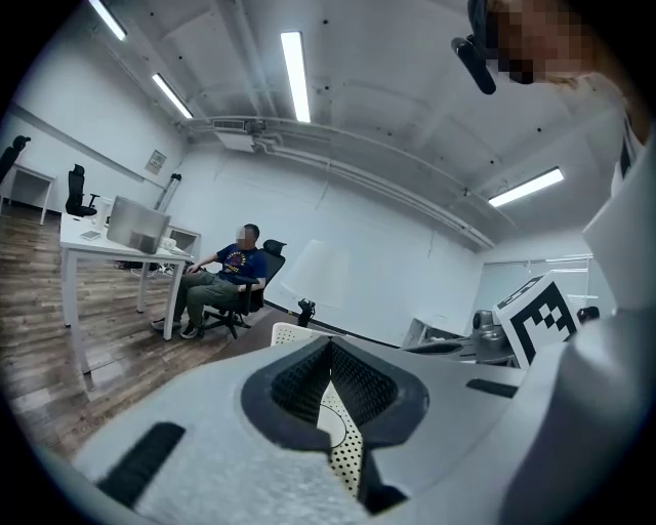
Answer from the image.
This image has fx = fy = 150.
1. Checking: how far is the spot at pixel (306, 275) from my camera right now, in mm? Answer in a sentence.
Looking through the camera, the spot at pixel (306, 275) is about 417 mm away.
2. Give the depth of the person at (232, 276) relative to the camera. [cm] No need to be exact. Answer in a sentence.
The person at (232, 276) is at a depth of 133 cm.
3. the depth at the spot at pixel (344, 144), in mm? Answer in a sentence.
Along the camera's viewing axis, the spot at pixel (344, 144) is 2523 mm out.
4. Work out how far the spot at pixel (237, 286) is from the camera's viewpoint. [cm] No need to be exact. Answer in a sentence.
Along the camera's viewing axis, the spot at pixel (237, 286) is 127 cm out.
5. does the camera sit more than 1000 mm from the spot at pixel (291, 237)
Yes
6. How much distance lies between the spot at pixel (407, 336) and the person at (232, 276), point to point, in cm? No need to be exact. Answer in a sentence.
distance from the spot at pixel (407, 336) to the person at (232, 276) is roughly 315 cm
